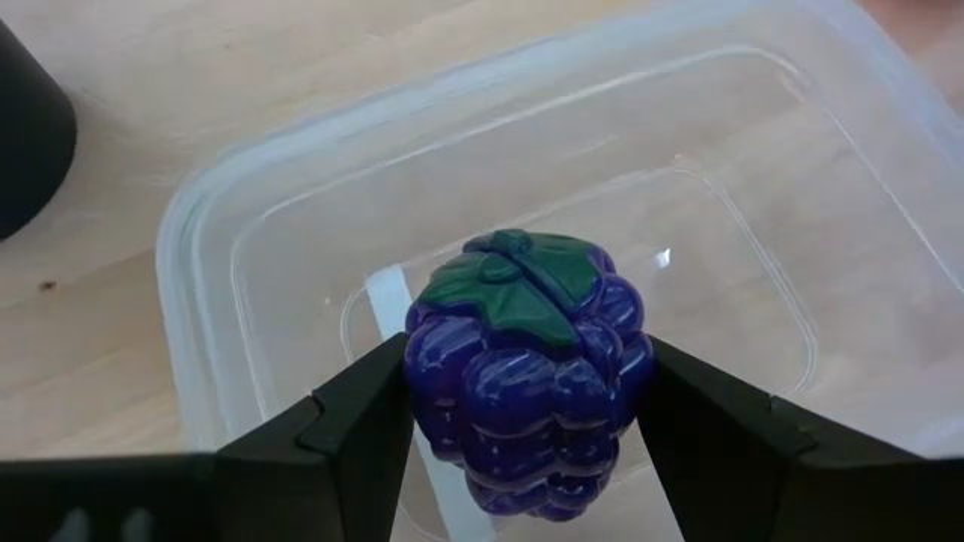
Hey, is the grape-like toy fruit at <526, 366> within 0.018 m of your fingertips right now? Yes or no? no
